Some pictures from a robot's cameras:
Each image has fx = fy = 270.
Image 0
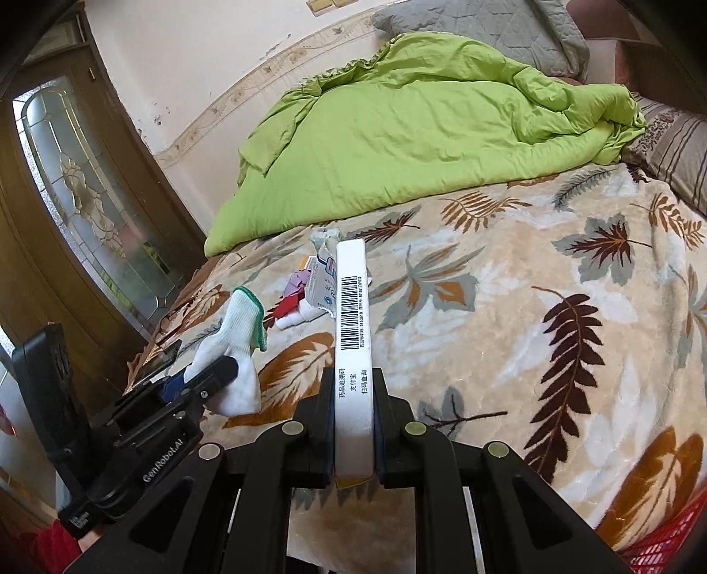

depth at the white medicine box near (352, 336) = 10.9 centimeters
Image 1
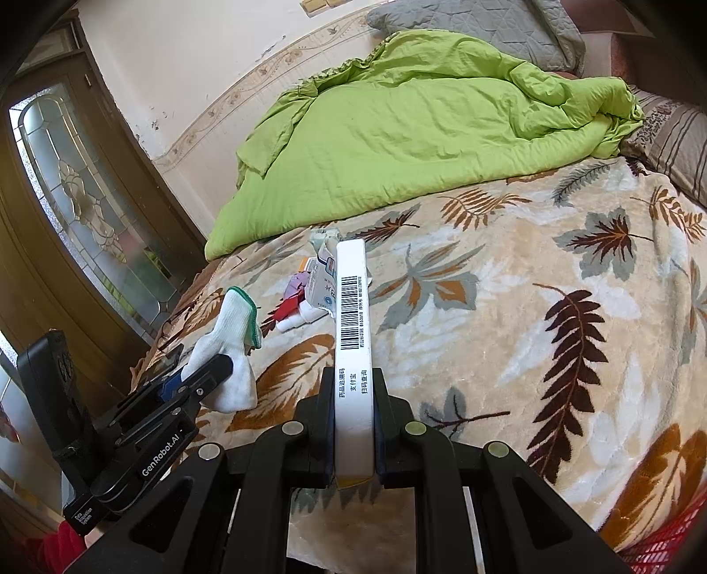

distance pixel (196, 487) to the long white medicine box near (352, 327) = 8.3 centimeters
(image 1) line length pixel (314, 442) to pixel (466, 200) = 45.3 centimeters
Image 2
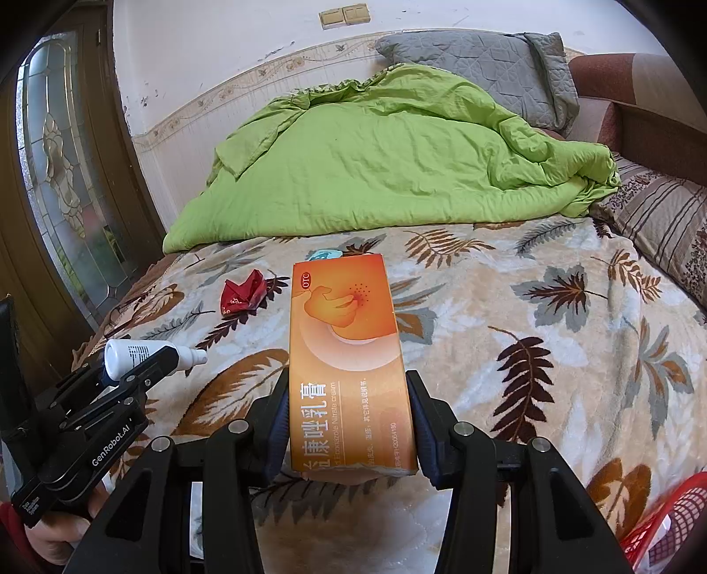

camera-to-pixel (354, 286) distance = 12.2 centimeters
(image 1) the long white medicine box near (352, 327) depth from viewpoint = 11.1 centimeters
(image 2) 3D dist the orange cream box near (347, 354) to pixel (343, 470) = 4.5 centimeters
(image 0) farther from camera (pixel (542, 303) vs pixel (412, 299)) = pixel (412, 299)
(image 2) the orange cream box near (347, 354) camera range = 10.5 centimeters
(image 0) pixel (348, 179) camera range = 55.1 centimeters
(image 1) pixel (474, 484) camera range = 6.4 centimeters
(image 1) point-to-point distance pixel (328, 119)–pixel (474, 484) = 74.5 centimeters
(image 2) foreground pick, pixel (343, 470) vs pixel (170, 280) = pixel (343, 470)
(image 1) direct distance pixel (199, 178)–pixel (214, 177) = 10.1 centimeters
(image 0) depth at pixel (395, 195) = 50.8 centimeters
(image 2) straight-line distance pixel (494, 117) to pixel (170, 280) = 90.3 centimeters
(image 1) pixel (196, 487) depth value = 5.0 centimeters
